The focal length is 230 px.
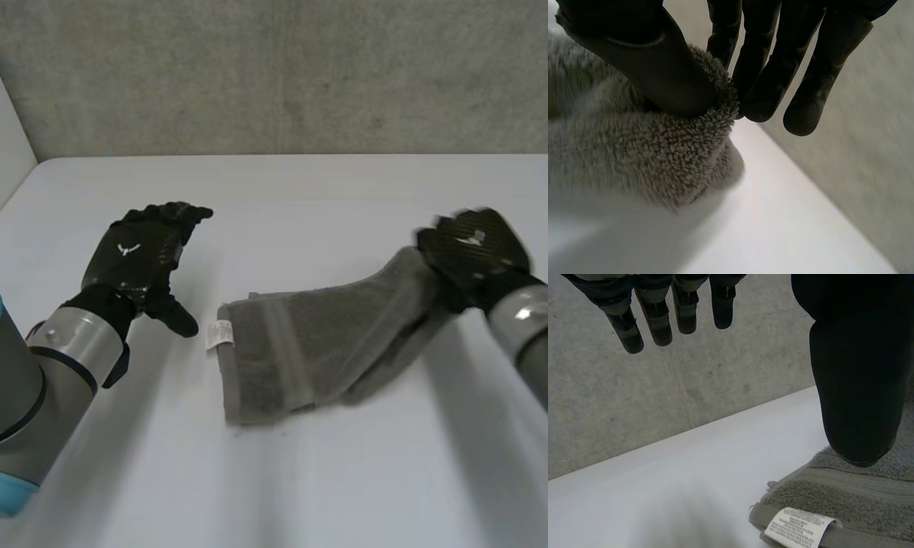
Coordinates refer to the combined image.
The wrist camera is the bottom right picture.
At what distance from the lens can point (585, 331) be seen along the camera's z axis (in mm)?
554

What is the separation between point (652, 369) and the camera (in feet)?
2.072

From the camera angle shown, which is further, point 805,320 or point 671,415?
point 805,320

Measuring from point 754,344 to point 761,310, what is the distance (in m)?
0.117

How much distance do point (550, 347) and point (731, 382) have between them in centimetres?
48.4

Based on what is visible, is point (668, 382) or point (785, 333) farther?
point (785, 333)

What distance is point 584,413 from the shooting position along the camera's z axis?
57.2cm

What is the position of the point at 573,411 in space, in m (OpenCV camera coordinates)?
(-0.399, -0.004, 0.561)

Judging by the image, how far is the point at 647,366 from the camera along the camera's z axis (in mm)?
624

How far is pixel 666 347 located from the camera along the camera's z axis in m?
0.639

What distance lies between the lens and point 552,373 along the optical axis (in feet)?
1.757

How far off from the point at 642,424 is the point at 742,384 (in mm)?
341

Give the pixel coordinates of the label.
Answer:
(800, 528)

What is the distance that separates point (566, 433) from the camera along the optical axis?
1.835 feet

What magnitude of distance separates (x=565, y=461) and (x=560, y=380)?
20.3 centimetres

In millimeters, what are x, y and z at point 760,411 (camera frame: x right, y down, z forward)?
(94, -5, 732)

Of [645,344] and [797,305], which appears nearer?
[645,344]

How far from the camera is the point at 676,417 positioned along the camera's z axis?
0.674 meters

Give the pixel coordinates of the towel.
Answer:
(845,497)
